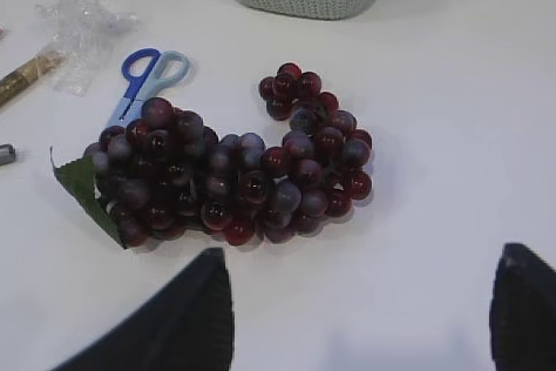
What's the minimum gripper opening that fits around the grape at (157, 113)?
Somewhere near 18 millimeters.

How far from the camera would you say the grape at (157, 113) is?
The depth is 332 millimeters.

